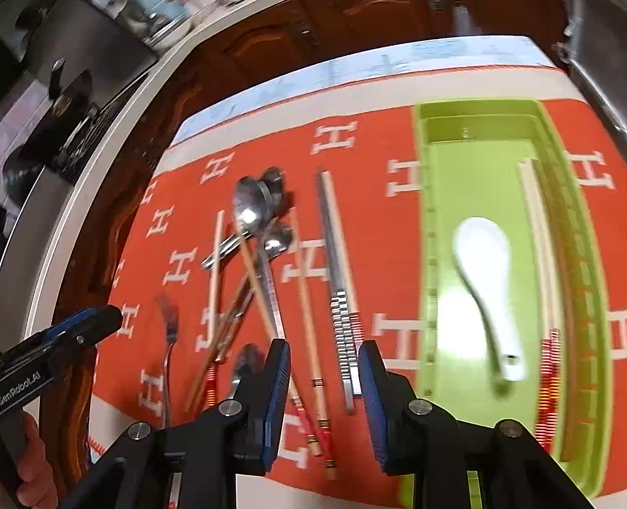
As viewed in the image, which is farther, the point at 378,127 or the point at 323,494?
the point at 378,127

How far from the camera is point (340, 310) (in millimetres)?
228

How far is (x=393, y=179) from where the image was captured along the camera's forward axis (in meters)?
0.267

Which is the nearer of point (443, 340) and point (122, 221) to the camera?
point (443, 340)

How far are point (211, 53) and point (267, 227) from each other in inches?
32.05

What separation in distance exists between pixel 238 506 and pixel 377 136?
377 mm

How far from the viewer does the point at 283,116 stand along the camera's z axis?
0.391m

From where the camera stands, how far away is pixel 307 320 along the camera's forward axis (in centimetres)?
23.6

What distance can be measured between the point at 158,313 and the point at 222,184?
0.179 m

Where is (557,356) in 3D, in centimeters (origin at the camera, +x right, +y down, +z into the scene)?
(16.2, 6.5, 14.6)

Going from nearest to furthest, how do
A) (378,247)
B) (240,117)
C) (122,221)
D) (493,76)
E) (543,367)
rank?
(543,367), (378,247), (493,76), (240,117), (122,221)

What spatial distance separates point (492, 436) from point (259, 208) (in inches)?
10.64

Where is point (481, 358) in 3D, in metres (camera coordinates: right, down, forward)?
(0.111, 0.068, 0.172)

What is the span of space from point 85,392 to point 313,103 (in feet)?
2.088

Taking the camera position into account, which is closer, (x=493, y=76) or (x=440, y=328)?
(x=440, y=328)

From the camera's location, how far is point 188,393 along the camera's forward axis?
259mm

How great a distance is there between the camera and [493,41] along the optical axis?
0.316m

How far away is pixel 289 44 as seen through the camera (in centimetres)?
73.0

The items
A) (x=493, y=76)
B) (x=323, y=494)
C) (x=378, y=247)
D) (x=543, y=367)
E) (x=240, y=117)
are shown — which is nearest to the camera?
(x=543, y=367)

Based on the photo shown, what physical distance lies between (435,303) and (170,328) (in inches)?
10.66

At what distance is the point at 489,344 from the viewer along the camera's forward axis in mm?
173

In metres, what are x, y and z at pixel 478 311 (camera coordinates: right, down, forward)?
(0.113, 0.038, 0.186)

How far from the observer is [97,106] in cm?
68.3
